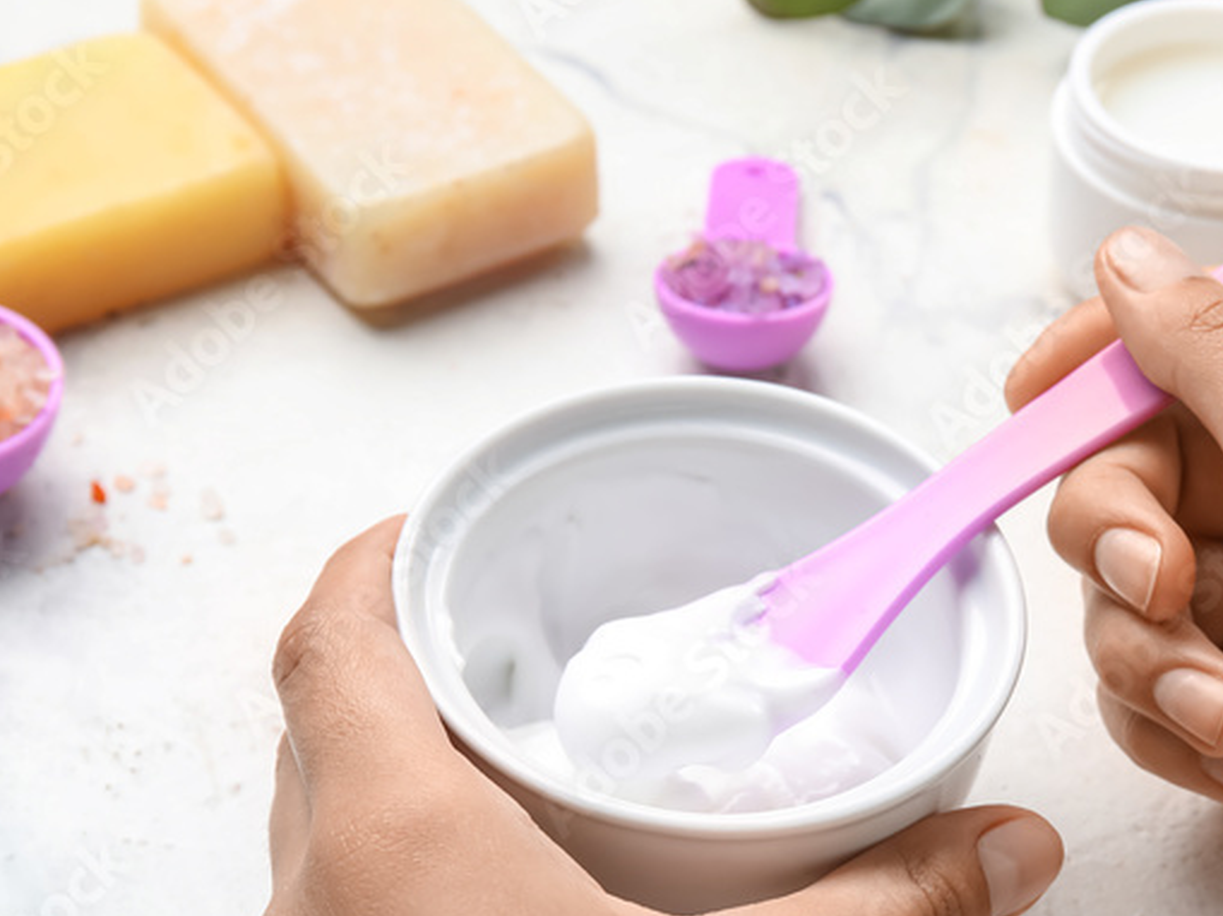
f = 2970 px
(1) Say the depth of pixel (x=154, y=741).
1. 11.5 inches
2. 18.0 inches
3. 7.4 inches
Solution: 2
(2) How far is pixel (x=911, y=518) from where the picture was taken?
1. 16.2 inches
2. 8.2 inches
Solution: 1
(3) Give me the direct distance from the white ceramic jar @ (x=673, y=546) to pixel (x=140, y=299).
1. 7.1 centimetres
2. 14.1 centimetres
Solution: 2
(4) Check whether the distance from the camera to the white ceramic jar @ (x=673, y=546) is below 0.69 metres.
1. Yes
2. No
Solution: 1
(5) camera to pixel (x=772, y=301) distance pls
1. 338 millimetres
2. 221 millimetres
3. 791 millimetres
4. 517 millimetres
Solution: 4
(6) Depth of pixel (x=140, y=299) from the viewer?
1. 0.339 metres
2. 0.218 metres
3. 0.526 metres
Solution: 3
